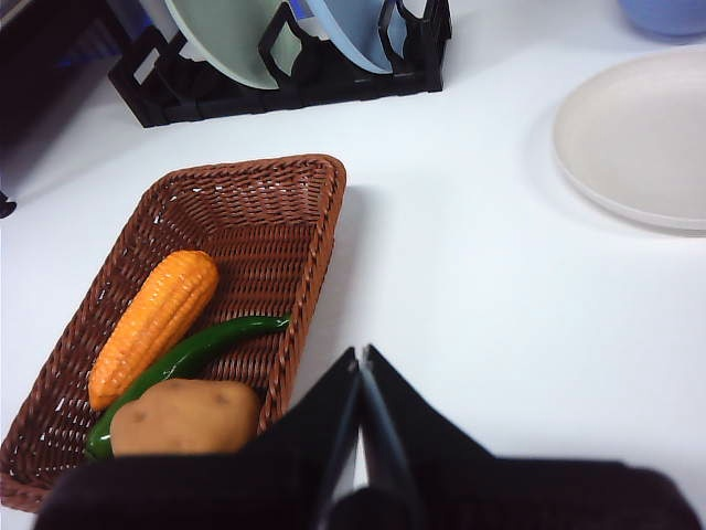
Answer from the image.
farther from camera: the spot at pixel 278,398 than the spot at pixel 439,233?
A. Yes
B. No
B
farther from camera: the spot at pixel 483,242 than the spot at pixel 264,102?
A. No
B. Yes
A
farther from camera: the spot at pixel 189,301 than the spot at pixel 174,175?
A. Yes
B. No
B
The spot at pixel 12,374 is how far from the spot at pixel 439,233?
A. 19.1 cm
B. 8.9 cm
C. 40.7 cm
C
